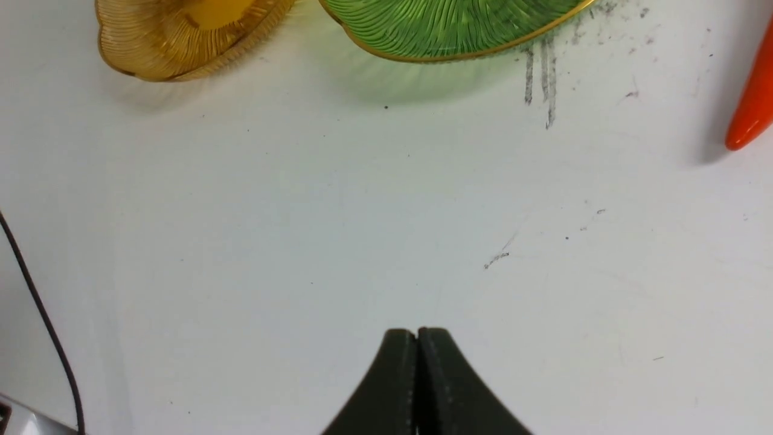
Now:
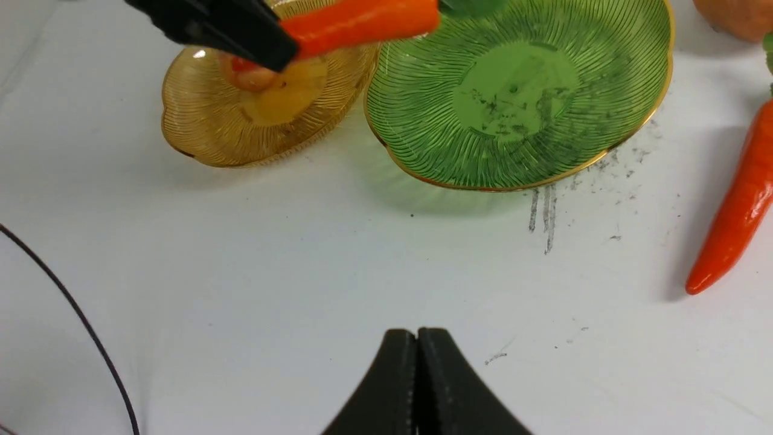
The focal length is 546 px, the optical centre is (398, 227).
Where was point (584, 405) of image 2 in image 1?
[605, 300]
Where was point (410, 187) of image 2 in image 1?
[382, 74]
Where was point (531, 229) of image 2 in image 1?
[528, 101]
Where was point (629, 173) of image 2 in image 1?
[643, 11]
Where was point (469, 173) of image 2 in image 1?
[447, 43]
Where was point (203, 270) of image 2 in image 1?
[170, 204]
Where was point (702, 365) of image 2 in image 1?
[750, 236]
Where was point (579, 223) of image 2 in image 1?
[586, 84]
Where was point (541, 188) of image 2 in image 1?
[535, 48]
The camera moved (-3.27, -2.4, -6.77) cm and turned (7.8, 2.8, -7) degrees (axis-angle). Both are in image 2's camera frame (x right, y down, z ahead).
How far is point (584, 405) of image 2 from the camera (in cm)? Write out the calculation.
Same point in image 1: (605, 300)
Lens distortion: small
With the camera's turn undone = (605, 300) rotated by (-7.8, -2.8, 7) degrees = (566, 399)
Disparity in x = 566 - 584 = -18 px
Pixels from centre = 566 - 398 = 168 px
Depth = (focal length · move right - pixels from centre · move ahead) / disparity = (546 · (-3.27) - 168 · (-6.77)) / (-18) = (-1785.42 - (-1137.36)) / (-18) = -648.06 / (-18) = 36.0 cm
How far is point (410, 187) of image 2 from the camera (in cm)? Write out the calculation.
Same point in image 1: (382, 74)
Lens distortion: small
With the camera's turn undone = (382, 74) rotated by (-7.8, -2.8, 7) degrees = (370, 149)
Disparity in x = 370 - 410 = -40 px
Pixels from centre = 370 - 398 = -28 px
Depth = (focal length · move right - pixels from centre · move ahead) / disparity = (546 · (-3.27) - (-28) · (-6.77)) / (-40) = (-1785.42 - 189.56) / (-40) = -1974.98 / (-40) = 49.4 cm
